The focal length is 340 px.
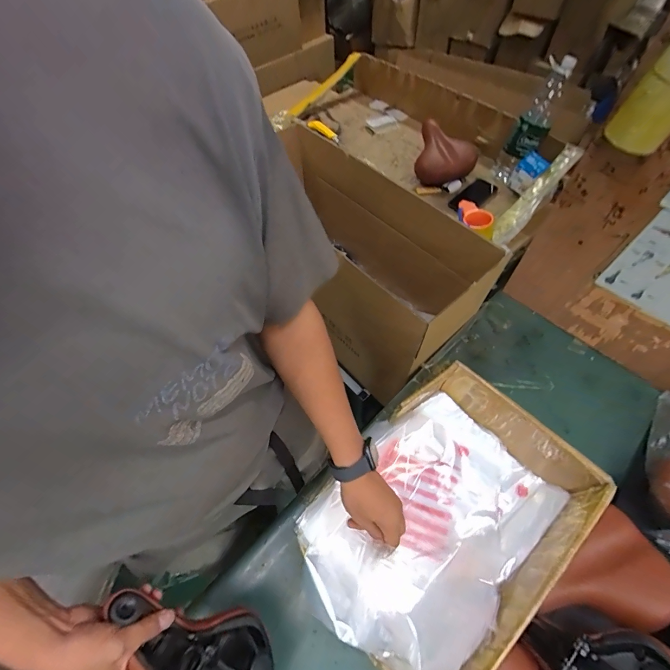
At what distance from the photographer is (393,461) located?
653mm

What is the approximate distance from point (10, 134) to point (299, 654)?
0.771 meters

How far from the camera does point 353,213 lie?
1.121 metres

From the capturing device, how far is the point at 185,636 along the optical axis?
1.462 feet

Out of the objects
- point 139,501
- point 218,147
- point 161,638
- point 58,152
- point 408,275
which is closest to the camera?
point 58,152

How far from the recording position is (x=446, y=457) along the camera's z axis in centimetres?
67.6

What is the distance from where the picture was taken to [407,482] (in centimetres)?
65.3

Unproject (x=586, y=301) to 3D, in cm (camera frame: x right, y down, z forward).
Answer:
(60.3, -8.1, 81.7)

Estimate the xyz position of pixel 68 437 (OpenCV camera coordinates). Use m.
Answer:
(-0.156, 0.060, 0.199)

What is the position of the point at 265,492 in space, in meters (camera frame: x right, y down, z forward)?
(-0.112, 0.253, 0.546)

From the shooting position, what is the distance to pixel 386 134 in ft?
4.032

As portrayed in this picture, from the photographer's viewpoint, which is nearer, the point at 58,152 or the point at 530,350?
the point at 58,152

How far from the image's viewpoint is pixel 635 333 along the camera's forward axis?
778 mm

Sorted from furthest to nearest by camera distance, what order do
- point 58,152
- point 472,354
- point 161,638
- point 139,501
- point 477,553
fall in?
1. point 472,354
2. point 477,553
3. point 161,638
4. point 139,501
5. point 58,152

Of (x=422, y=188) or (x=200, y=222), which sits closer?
(x=200, y=222)

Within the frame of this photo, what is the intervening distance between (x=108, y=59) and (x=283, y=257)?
21.3 centimetres

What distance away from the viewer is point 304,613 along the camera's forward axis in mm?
615

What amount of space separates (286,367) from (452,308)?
59.2 centimetres

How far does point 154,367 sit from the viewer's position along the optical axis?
0.207 meters

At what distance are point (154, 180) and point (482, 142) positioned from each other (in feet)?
4.284

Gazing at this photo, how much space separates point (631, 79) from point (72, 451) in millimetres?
849

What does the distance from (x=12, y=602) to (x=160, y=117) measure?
1.704ft
